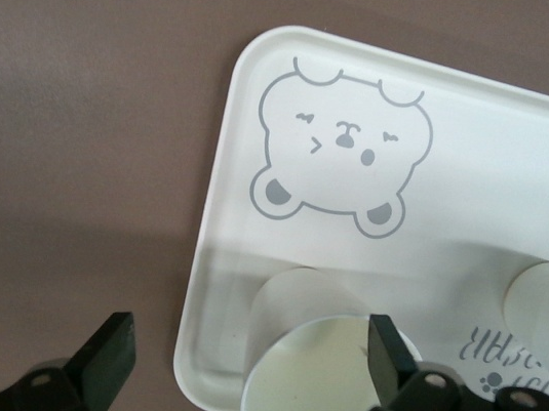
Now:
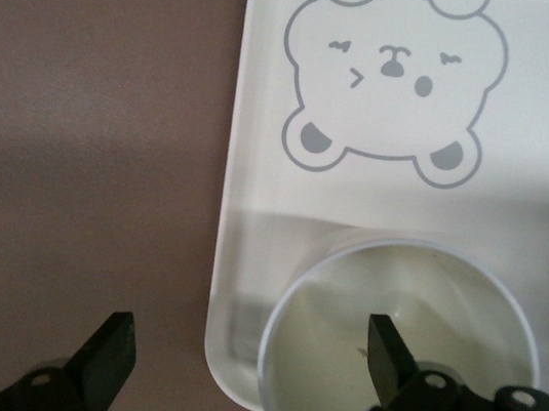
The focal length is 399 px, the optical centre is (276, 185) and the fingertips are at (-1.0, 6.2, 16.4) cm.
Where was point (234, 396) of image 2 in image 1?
[194, 399]
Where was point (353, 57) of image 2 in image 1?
[315, 128]
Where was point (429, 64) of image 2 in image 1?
[373, 139]
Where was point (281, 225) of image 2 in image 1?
[244, 262]
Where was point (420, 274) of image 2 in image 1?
[350, 305]
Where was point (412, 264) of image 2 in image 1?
[346, 297]
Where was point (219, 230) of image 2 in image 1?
[194, 261]
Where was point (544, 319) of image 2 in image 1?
[434, 337]
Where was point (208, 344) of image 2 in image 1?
[177, 358]
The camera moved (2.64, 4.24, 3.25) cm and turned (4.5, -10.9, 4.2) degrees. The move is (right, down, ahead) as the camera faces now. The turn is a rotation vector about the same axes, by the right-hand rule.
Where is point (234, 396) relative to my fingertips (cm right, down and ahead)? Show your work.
In image 1: (194, 399)
Lens distortion: small
Without the rotation = (194, 399) rotated by (-4.5, 10.9, -4.2) degrees = (286, 440)
Shift in x = 286 - 234 = 52 px
Pixels from centre = 286 - 276 = 10 px
Depth = (focal length · move right - pixels from centre · move ahead) / shift = (399 · 2.64 - 10 · 3.25) / 52 = (1053.36 - 32.5) / 52 = 1020.86 / 52 = 19.6 cm
Right of the camera = (x - centre x) · depth / focal length = (234 - 276) · 19.6 / 399 = -2.1 cm
Down from the camera = (y - centre y) · depth / focal length = (396 - 185) · 19.6 / 399 = 10.4 cm
Offset = (right, down, depth) - fingertips = (-2.1, 10.4, 19.6) - (-1.0, 6.2, 16.4) = (-1.1, 4.2, 3.2) cm
Is that point where the fingertips would close? no
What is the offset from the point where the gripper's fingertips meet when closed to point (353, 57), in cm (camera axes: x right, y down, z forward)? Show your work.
In image 1: (315, 128)
Lens distortion: small
Without the rotation = (315, 128) rotated by (-4.5, 10.9, -4.2) degrees = (390, 153)
Shift in y = 153 - 57 = 96 px
Pixels from centre = 153 - 185 = -32 px
Depth = (focal length · move down - pixels from centre · move ahead) / shift = (399 · 4.24 - (-32) · 3.25) / 96 = (1691.76 - (-104)) / 96 = 1795.76 / 96 = 18.7 cm
Right of the camera = (x - centre x) · depth / focal length = (353 - 276) · 18.7 / 399 = 3.6 cm
Down from the camera = (y - centre y) · depth / focal length = (57 - 185) · 18.7 / 399 = -6.0 cm
Offset = (right, down, depth) - fingertips = (3.6, -6.0, 18.7) - (-1.0, 6.2, 16.4) = (4.6, -12.2, 2.3) cm
Is that point where the fingertips would close? no
